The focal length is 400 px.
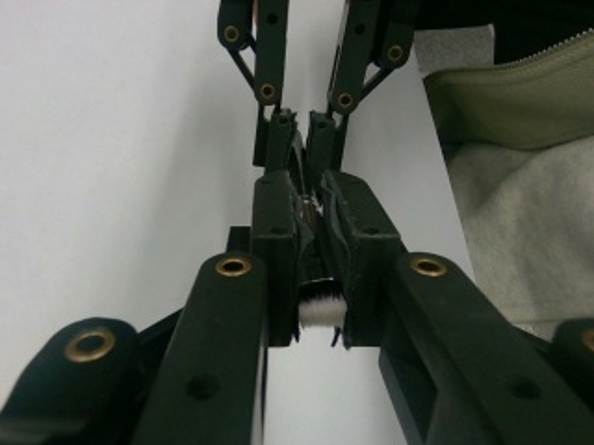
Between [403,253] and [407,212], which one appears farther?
[407,212]

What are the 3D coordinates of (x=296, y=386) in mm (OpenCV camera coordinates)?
(-1, 71, 174)

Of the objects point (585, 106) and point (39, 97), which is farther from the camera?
point (39, 97)

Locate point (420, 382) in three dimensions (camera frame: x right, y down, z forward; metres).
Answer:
(0.023, 0.030, 0.077)

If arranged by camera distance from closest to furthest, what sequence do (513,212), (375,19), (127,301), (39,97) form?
(375,19), (127,301), (513,212), (39,97)

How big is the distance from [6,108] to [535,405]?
31.5cm

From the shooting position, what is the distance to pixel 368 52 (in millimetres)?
141

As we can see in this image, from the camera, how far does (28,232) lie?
0.674 ft

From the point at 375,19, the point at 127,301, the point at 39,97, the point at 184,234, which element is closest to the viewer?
the point at 375,19

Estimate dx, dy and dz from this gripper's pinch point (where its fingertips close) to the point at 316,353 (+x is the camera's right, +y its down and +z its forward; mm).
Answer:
(4, 57, 71)

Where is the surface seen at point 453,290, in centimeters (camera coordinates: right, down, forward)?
(2.8, 1.2, 7.3)

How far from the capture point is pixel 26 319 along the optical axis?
0.593 ft

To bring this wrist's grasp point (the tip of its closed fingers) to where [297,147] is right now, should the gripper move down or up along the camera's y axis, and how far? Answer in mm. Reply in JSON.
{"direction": "up", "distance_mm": 33}

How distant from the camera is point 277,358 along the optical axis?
7.10 inches

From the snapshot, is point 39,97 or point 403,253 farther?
point 39,97

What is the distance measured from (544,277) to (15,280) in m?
0.273

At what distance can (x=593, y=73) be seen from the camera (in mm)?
204

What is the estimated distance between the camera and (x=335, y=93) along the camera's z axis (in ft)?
0.484

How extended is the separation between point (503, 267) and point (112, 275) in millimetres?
211

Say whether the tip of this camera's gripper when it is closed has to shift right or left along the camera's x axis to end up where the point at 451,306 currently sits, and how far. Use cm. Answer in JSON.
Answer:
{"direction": "right", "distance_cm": 2.1}

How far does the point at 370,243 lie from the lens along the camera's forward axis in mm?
86

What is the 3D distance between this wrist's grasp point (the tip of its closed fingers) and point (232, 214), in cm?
11.7

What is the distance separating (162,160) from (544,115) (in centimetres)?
22.5

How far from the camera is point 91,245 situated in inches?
8.04

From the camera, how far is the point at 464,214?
254mm

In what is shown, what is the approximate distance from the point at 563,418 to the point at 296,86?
0.264 m

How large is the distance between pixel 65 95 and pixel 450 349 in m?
0.291
